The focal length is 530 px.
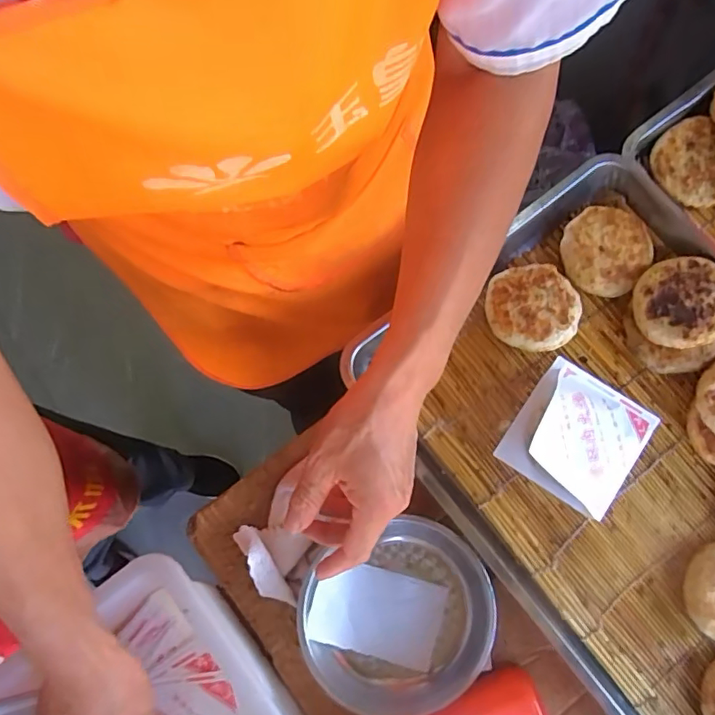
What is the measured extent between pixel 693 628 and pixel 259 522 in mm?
433

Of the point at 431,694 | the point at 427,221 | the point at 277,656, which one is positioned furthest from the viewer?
the point at 277,656

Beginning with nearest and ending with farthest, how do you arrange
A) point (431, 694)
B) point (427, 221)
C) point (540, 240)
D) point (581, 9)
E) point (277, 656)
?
1. point (581, 9)
2. point (427, 221)
3. point (431, 694)
4. point (277, 656)
5. point (540, 240)

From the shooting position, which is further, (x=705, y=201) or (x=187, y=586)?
(x=705, y=201)

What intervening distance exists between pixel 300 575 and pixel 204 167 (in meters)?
0.37

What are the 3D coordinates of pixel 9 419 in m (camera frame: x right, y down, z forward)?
(-0.223, 0.042, 0.367)

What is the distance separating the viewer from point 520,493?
1.678 ft

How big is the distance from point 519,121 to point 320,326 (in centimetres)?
42.2

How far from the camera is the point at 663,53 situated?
2.998 ft

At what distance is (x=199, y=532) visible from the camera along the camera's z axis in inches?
21.17

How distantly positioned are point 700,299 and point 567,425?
17.9 cm

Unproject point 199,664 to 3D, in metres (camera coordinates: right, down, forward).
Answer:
(-0.135, 0.265, 0.449)

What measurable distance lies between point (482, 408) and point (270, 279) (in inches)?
9.91

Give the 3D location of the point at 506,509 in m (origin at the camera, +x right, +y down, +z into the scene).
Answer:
(0.149, 0.152, 0.506)

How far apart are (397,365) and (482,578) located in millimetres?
238

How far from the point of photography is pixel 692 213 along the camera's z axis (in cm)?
55.4

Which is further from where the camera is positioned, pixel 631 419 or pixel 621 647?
pixel 631 419

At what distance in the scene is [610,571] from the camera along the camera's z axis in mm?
478

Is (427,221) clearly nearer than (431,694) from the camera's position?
Yes

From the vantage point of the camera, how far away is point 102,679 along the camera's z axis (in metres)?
0.38

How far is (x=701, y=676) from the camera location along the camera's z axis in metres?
0.43

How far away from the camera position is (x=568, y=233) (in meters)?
0.56

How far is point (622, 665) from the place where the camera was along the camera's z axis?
17.52 inches
